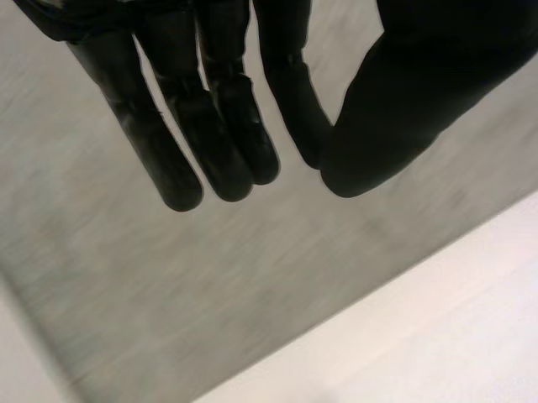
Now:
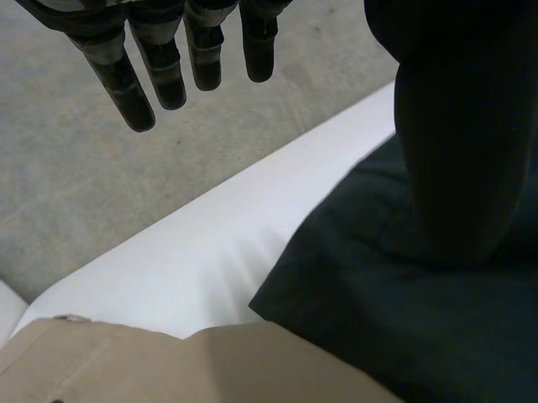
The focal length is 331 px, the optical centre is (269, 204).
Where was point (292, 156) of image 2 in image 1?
[387, 299]
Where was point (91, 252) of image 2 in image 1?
[188, 389]
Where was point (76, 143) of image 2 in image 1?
[186, 285]
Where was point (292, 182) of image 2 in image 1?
[393, 335]
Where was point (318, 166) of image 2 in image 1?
[421, 319]
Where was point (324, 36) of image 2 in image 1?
[411, 180]
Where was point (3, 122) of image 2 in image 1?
[133, 268]
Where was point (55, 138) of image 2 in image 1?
[171, 281]
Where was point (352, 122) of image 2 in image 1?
[450, 265]
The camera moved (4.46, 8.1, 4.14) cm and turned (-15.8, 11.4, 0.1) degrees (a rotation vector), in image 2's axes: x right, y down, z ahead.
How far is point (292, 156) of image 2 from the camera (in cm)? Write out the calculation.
Same point in image 1: (387, 299)
Lens distortion: small
Corrected for the turn = (387, 299) rotated by (15.8, -11.4, -0.1) degrees = (314, 203)
Parallax in y = 203 - 156 = 47 px
Pixels from centre = 203 - 204 = -1 px
Depth = (focal length × move down - pixels from centre × move ahead) / parallax = (331 × 8.1 - (-1) × 4.14) / 47 = (2681.1 - (-4.14)) / 47 = 2685.24 / 47 = 57.1 cm
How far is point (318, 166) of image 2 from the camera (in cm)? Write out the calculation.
Same point in image 1: (421, 319)
Lens distortion: small
Corrected for the turn = (421, 319) rotated by (15.8, -11.4, -0.1) degrees = (341, 219)
Parallax in y = 219 - 166 = 53 px
Pixels from centre = 219 - 204 = 15 px
Depth = (focal length × move down - pixels from centre × move ahead) / parallax = (331 × 8.1 - 15 × 4.14) / 53 = (2681.1 - 62.1) / 53 = 2619 / 53 = 49.4 cm
